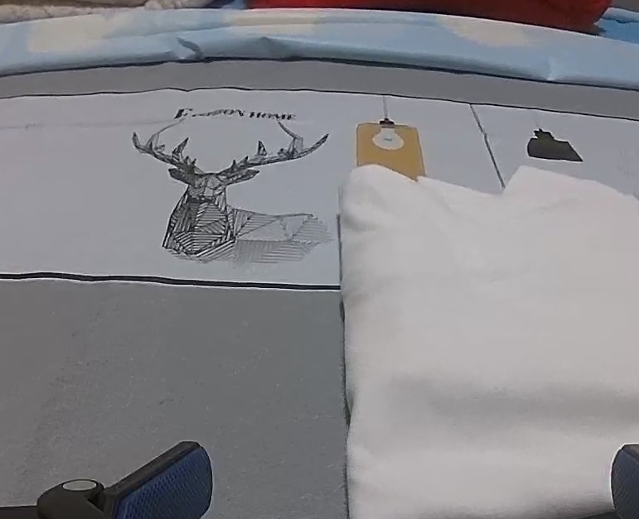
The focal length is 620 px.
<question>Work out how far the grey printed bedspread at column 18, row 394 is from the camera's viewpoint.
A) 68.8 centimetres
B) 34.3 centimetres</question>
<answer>B</answer>
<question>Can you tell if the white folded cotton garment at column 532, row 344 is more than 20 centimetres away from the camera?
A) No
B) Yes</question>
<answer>B</answer>
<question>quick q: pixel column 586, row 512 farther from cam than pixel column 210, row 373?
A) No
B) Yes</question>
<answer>A</answer>
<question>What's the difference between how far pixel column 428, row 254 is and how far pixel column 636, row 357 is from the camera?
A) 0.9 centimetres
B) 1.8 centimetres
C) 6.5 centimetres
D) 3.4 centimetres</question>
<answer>C</answer>
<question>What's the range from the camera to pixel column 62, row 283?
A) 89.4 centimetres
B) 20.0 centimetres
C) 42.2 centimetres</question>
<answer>C</answer>
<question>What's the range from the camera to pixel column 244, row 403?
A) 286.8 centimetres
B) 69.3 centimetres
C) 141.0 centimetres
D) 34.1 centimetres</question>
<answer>D</answer>
